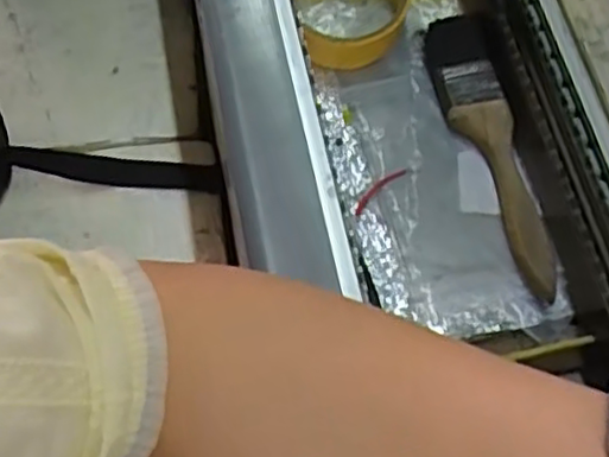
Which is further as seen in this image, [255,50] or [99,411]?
[255,50]

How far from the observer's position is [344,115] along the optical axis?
1.683 feet

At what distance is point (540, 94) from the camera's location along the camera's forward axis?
1.496 feet

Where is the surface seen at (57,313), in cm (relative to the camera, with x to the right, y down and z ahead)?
(-8.8, 3.1, 28.1)

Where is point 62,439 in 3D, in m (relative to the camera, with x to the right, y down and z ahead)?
(-0.082, 0.072, 0.268)

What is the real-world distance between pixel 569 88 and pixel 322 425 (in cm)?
24.4

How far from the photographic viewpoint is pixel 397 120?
0.509 metres

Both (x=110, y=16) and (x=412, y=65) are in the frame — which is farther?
(x=110, y=16)

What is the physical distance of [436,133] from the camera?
50.9 centimetres

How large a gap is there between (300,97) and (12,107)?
36.1cm

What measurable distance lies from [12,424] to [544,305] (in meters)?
0.316

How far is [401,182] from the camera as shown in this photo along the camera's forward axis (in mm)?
484

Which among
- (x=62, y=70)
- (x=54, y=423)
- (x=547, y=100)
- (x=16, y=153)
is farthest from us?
(x=62, y=70)

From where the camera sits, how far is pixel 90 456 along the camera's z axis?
0.921ft

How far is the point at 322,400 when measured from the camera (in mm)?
283

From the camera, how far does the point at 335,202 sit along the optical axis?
15.23 inches

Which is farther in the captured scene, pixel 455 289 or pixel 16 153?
pixel 16 153

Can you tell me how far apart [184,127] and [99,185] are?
8.9 cm

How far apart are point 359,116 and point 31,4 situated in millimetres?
374

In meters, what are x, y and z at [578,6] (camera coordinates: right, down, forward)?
(0.148, -0.120, 0.434)

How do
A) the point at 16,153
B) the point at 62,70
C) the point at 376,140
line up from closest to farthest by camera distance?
the point at 376,140 < the point at 16,153 < the point at 62,70

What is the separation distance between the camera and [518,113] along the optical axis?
0.497 metres

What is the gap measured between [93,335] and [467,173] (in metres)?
0.282
